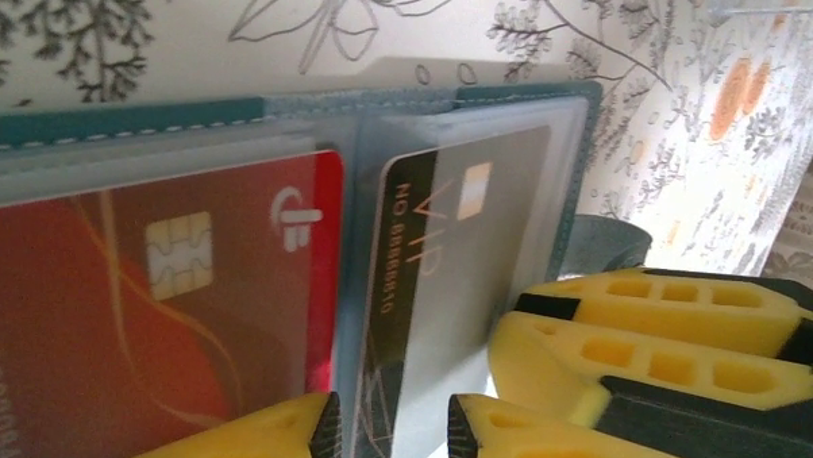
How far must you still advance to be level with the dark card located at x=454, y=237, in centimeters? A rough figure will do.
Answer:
about 2 centimeters
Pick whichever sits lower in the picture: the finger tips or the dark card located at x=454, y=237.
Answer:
the finger tips
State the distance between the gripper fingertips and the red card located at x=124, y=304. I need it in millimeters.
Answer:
about 53 millimeters
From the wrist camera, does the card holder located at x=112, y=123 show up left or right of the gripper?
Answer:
left
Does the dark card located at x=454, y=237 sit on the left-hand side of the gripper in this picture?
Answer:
no
